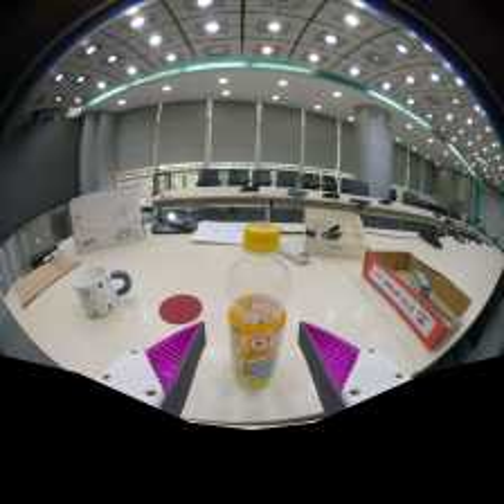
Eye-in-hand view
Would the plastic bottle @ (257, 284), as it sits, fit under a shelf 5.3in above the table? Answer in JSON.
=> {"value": false}
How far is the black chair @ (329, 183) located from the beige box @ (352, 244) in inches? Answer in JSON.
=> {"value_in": 220.6}
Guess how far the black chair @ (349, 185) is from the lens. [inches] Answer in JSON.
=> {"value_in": 122.0}
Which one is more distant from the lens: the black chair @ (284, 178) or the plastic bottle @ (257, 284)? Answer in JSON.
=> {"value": "black chair"}
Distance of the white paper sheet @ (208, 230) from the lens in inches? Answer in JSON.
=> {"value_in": 30.7}
